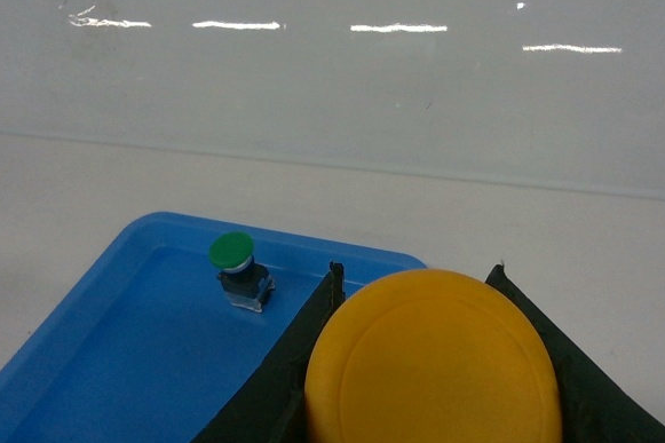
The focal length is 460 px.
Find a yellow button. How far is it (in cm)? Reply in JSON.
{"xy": [434, 366], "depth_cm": 6.7}
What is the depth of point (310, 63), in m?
0.539
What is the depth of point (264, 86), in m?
0.566
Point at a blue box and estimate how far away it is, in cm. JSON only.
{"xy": [115, 355], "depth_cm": 40.6}
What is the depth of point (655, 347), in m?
0.373
